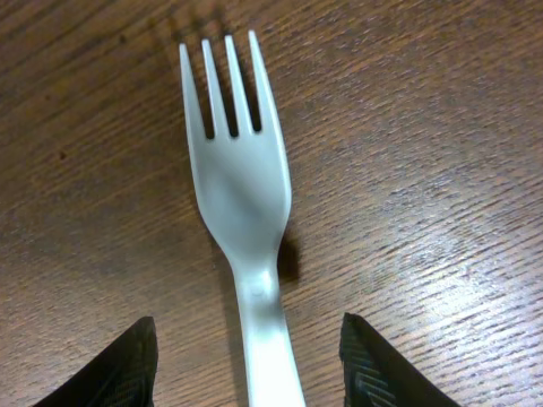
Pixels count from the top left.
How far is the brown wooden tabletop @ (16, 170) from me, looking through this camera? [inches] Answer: The camera is 3.9 inches from the brown wooden tabletop @ (16, 170).
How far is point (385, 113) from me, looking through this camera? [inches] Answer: The camera is 4.0 inches from point (385, 113).
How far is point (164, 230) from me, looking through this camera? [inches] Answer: The camera is 4.2 inches from point (164, 230).
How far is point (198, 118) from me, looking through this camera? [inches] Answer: The camera is 3.8 inches from point (198, 118).
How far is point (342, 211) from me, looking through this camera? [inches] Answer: The camera is 4.3 inches from point (342, 211).
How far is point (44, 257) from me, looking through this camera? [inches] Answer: The camera is 4.2 inches from point (44, 257).
